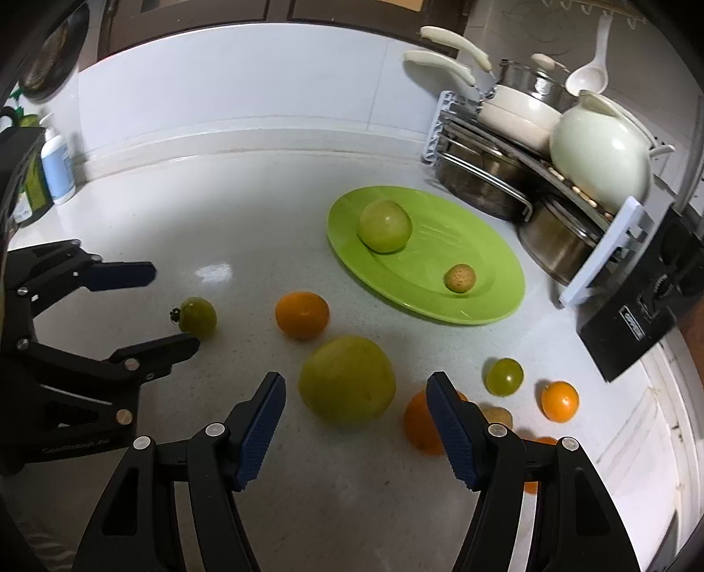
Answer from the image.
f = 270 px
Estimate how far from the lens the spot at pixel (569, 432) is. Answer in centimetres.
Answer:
16.3 cm or so.
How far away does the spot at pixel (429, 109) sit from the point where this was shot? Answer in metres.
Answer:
Approximately 0.424 m.
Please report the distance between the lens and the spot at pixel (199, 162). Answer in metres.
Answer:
Roughly 0.355 m.
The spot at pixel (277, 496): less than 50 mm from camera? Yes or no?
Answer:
No
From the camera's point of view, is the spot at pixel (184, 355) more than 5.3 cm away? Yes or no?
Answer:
Yes
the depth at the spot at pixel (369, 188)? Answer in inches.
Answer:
Maybe 12.5 in.
